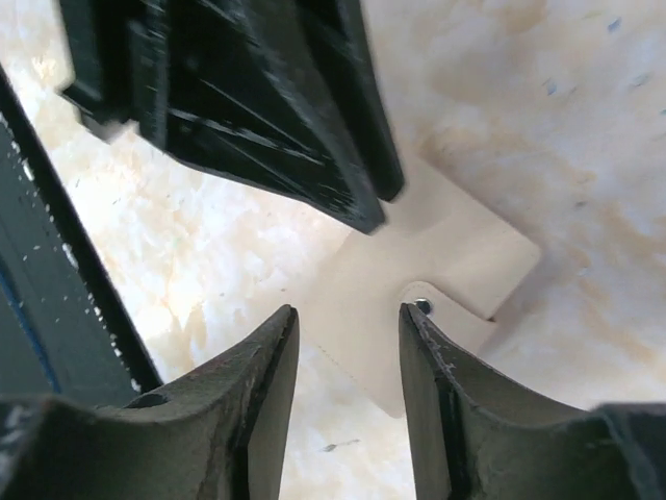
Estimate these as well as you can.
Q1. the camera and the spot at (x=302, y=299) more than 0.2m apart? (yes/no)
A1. yes

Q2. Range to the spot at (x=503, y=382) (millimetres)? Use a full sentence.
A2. The spot at (x=503, y=382) is at a depth of 83mm.

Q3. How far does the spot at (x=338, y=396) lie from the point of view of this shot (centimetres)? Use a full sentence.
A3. Relative to the camera, the spot at (x=338, y=396) sits at a depth of 24.8cm.

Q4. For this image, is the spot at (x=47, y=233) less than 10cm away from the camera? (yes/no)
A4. no

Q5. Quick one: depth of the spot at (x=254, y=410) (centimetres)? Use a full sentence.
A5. In camera coordinates, the spot at (x=254, y=410) has a depth of 8.1cm.

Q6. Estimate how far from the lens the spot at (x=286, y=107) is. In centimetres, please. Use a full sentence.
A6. Looking through the camera, the spot at (x=286, y=107) is about 14.0cm away.

